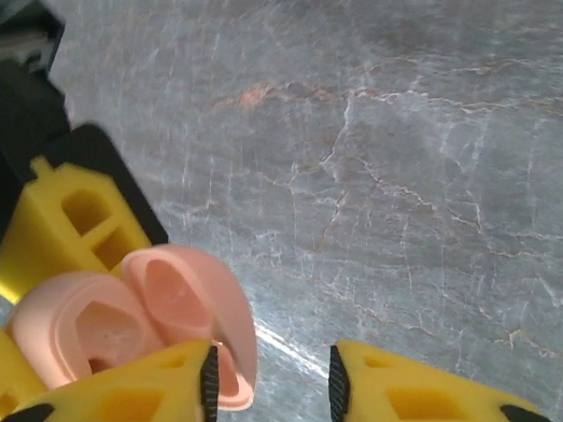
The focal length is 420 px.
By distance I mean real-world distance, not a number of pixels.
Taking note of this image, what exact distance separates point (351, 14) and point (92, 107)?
0.657 feet

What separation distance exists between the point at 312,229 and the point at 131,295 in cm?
16.3

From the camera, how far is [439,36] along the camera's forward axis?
211 millimetres

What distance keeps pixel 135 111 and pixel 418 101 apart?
19.1 cm

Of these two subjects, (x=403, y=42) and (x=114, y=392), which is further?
(x=403, y=42)

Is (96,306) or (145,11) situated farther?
(145,11)

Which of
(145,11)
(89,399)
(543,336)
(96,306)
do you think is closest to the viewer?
(89,399)

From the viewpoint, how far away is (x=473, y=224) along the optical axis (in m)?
0.213

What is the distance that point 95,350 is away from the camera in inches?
3.43

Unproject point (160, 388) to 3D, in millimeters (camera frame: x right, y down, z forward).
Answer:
(-20, 29, 69)

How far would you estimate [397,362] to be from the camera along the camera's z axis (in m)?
0.079

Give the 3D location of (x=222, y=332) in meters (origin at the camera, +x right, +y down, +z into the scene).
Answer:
(-0.013, 0.026, 0.092)

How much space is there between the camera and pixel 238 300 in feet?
0.323

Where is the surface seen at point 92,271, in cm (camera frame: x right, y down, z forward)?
(-4.1, 1.3, 9.0)

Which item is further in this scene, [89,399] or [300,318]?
[300,318]

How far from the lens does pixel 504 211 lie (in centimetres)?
20.7

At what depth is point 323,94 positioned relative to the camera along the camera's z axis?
0.238 metres

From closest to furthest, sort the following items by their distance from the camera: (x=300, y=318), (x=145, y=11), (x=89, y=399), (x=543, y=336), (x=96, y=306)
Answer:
1. (x=89, y=399)
2. (x=96, y=306)
3. (x=543, y=336)
4. (x=300, y=318)
5. (x=145, y=11)

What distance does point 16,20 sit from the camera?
10.1 cm

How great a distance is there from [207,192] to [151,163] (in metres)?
0.050

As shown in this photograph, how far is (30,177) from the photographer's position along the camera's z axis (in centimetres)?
8.7

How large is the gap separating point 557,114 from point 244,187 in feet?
0.553

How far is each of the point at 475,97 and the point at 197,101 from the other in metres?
0.165
